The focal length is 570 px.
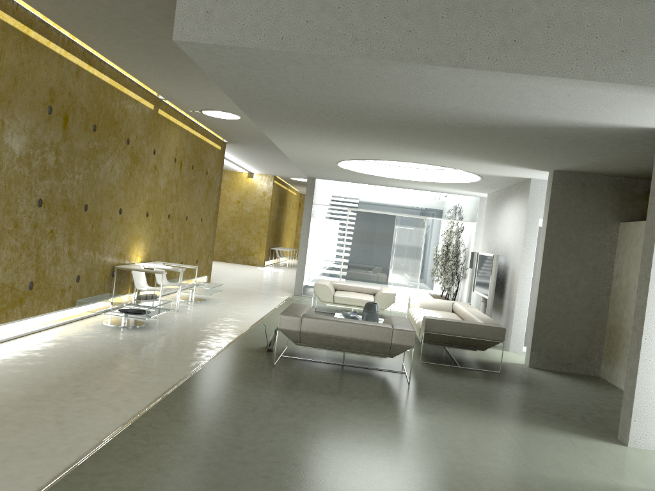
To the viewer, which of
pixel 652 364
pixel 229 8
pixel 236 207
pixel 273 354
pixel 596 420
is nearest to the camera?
pixel 229 8

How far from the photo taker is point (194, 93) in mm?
8360

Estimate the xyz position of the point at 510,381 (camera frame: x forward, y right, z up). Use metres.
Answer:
(6.71, 2.16, -1.62)

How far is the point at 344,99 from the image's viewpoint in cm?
507

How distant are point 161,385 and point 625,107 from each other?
438cm

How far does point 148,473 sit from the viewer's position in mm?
3266

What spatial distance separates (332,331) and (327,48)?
3.15 m

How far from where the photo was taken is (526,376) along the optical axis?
23.4ft

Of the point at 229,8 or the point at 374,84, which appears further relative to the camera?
the point at 374,84

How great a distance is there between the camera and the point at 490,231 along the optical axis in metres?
11.2

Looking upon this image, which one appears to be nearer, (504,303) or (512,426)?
(512,426)

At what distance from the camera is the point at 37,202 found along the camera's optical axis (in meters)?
6.11

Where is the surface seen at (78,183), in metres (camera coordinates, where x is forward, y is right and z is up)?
(6.86, -3.01, 0.75)

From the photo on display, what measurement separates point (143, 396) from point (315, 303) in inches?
290

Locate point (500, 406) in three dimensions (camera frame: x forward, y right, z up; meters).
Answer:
(5.57, 1.70, -1.59)

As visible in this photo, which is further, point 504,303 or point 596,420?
point 504,303

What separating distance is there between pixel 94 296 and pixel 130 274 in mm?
1244

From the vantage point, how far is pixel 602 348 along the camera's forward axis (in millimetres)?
7667

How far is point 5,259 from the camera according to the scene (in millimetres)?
5631

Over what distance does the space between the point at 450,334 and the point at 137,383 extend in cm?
391

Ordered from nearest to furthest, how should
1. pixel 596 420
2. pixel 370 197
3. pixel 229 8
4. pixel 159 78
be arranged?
pixel 229 8 < pixel 596 420 < pixel 159 78 < pixel 370 197

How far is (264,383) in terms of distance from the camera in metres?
5.41

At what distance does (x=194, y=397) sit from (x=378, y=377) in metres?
2.22
